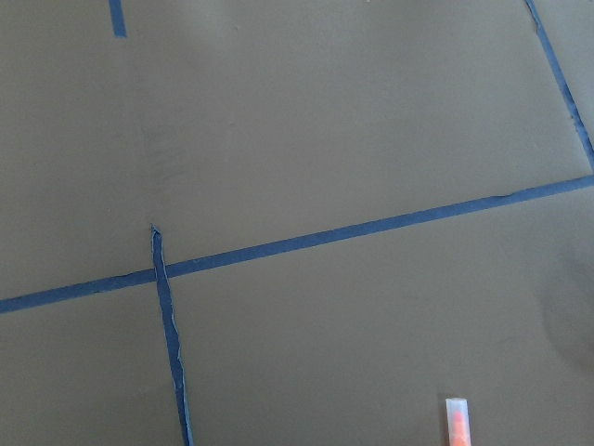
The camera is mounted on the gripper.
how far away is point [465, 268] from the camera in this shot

14.5in.

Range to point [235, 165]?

14.2in.

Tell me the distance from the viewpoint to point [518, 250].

14.9in.

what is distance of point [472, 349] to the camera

13.9in.

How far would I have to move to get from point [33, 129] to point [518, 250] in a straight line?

16.4in.

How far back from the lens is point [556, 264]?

14.9in.

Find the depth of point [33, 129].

13.6in.

